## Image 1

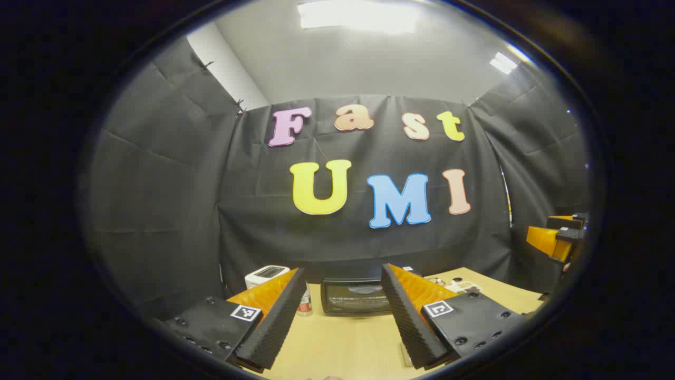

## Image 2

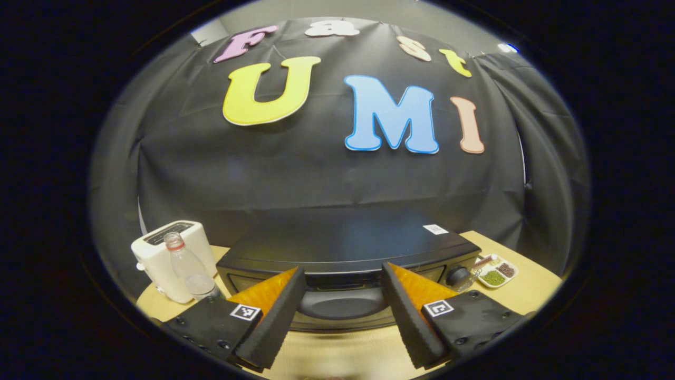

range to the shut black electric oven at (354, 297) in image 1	19.4 in
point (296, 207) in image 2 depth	20.2 in
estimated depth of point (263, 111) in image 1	44.9 in
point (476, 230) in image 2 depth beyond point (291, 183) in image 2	4.9 in
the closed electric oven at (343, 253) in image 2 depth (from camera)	7.7 in
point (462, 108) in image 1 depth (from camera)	39.9 in
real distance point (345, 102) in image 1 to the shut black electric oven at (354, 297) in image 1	53.7 in
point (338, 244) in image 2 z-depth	8.7 in
